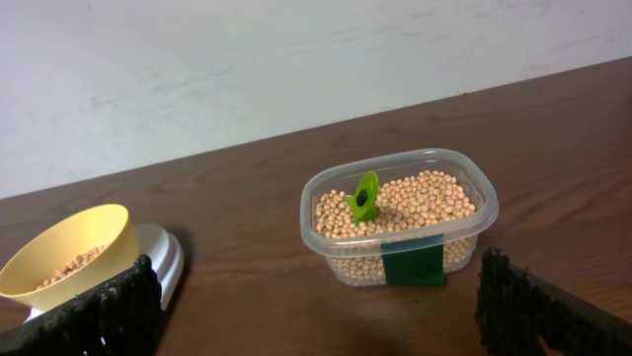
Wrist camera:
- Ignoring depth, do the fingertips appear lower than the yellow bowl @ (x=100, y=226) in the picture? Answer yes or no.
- Yes.
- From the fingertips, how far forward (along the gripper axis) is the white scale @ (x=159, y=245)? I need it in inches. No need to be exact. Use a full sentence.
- Moving straight along its axis, the tool tip reaches the level of the white scale @ (x=159, y=245) after 8 inches.
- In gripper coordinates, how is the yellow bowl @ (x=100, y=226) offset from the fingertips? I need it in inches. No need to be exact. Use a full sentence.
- In gripper coordinates, the offset from the fingertips to the yellow bowl @ (x=100, y=226) is 9 inches to the left, 5 inches down and 9 inches forward.
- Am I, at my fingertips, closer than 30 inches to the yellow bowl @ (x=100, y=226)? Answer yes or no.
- yes
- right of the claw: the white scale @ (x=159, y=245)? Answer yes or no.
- no
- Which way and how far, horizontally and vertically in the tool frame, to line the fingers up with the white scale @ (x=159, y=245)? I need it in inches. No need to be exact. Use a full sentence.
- The alignment correction needed for the white scale @ (x=159, y=245) in the end effector's frame is 7 inches to the left and 6 inches down.
